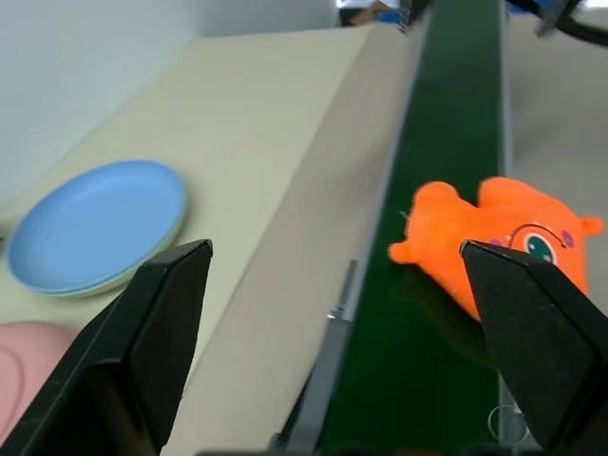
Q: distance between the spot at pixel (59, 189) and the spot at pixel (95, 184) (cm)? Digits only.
4.0
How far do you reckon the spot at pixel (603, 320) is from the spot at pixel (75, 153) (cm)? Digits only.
65.0
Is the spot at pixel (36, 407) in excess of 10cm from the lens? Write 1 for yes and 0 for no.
0
